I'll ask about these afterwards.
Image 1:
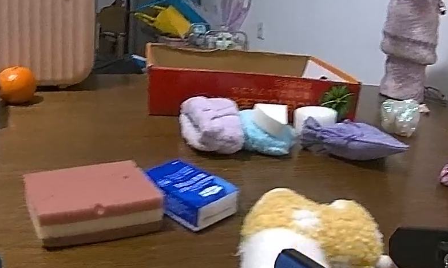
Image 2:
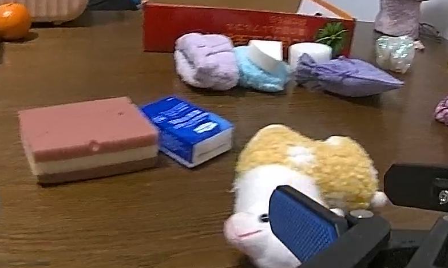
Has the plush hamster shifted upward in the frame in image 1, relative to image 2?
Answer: no
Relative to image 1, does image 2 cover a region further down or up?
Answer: down
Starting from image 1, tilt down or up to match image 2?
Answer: down
